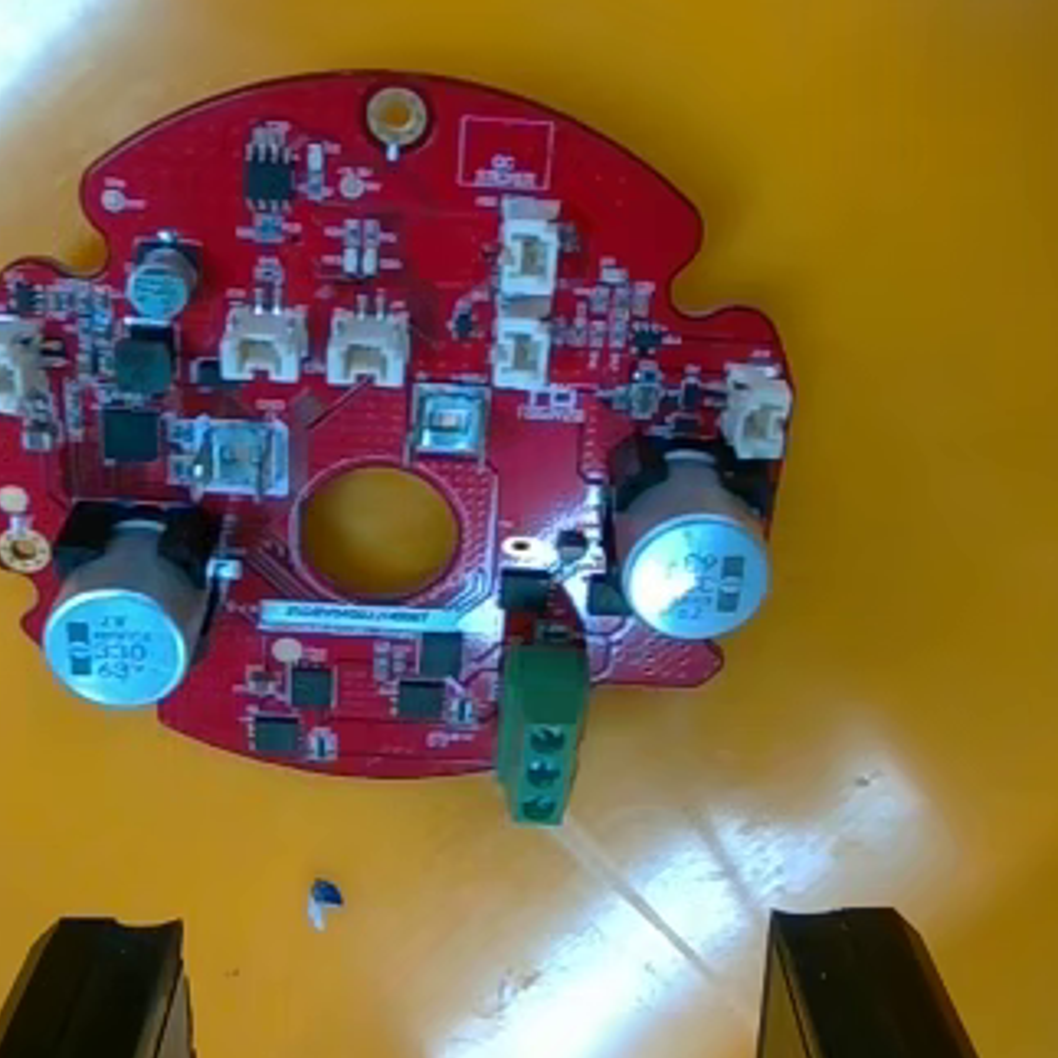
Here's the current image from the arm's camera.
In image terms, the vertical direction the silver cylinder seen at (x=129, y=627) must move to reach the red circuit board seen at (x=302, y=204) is up.
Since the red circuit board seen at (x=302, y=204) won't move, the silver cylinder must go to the right in the image to meet it.
